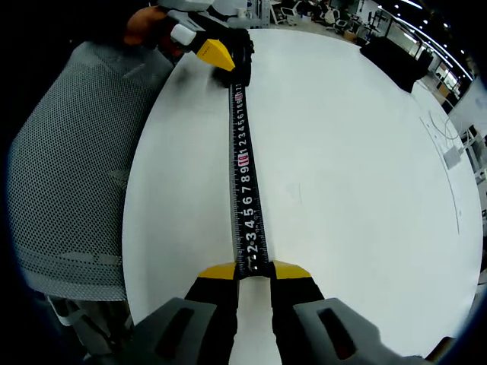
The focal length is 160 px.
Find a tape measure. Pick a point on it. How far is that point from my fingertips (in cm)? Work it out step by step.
Where the fingertips would meet: pixel (254, 260), depth: about 12.5 cm
Tape measure: pixel (247, 222), depth: about 12.8 cm
Forward = object depth - fingertip depth = 12.8 - 12.5 = 0.3 cm
Right of the fingertips: about -0.6 cm
Down from the fingertips: about -3.3 cm
Distance = sqrt(forward^2 + right^2 + down^2) = sqrt(0.3^2 + (-0.6)^2 + (-3.3)^2) = 3.4 cm
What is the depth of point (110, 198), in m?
0.154
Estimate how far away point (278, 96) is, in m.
0.192
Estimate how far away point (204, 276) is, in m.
0.081
